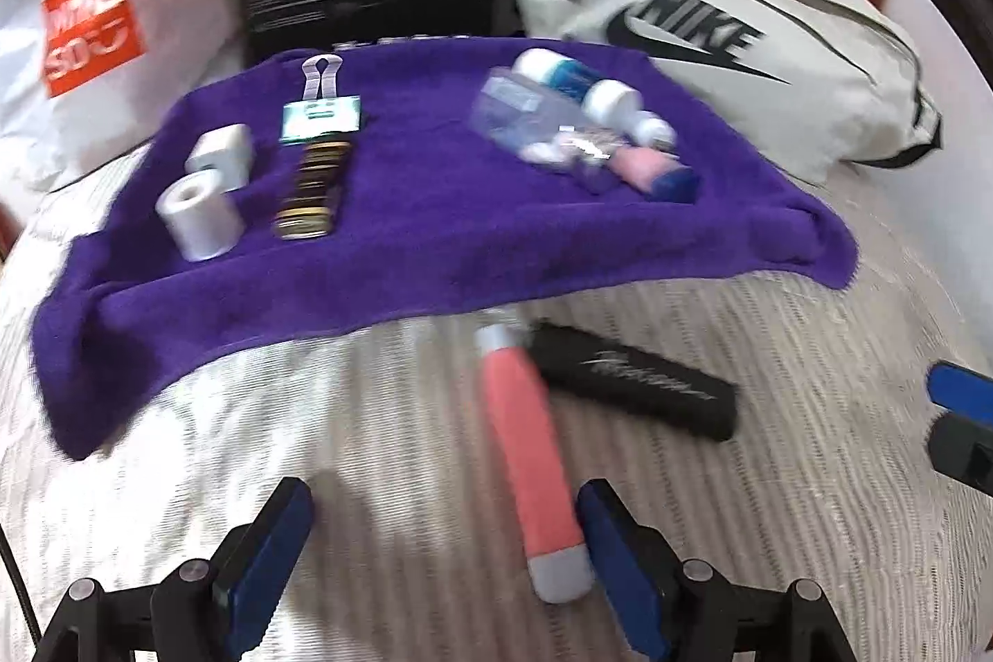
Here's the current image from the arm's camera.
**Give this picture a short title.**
Small items on and around a purple cloth

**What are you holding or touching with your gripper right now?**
You aren't gripping anything, though your right finger is right beside or against the end of a coral pink, tube-like object.

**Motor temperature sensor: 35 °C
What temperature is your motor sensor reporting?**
The motor temperature sensor reads 35 °C.

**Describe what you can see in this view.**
Small bottles, white rolls and a clipped dark strap lie on a purple cloth, with a coral pink tube-like object and a black cylinder on striped pale fabric in front and bags behind.

